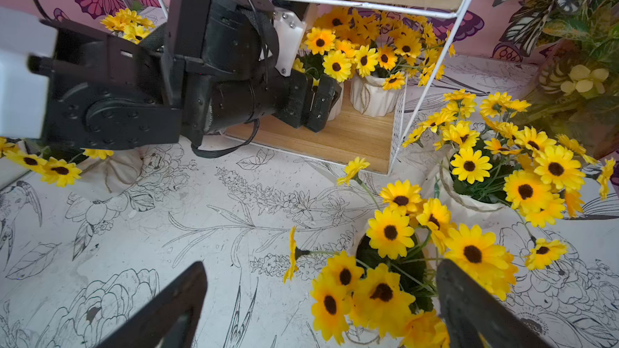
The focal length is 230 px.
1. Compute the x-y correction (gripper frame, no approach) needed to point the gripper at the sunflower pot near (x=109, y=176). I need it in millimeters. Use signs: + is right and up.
-311, -106
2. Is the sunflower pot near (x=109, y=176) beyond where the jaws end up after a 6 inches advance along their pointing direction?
yes
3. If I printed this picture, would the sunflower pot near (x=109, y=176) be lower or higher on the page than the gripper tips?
higher
